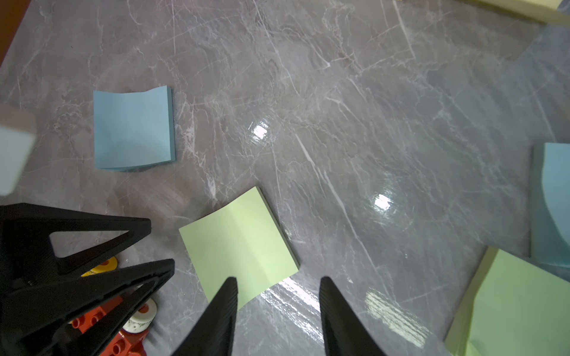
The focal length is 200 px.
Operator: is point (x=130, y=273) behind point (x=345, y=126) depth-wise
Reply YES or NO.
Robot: NO
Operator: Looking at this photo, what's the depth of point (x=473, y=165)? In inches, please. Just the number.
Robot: 6.0
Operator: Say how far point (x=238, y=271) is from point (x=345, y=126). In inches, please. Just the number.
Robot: 6.0
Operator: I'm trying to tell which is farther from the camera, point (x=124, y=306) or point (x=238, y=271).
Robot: point (x=238, y=271)
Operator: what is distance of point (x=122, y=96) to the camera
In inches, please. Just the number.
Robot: 8.5
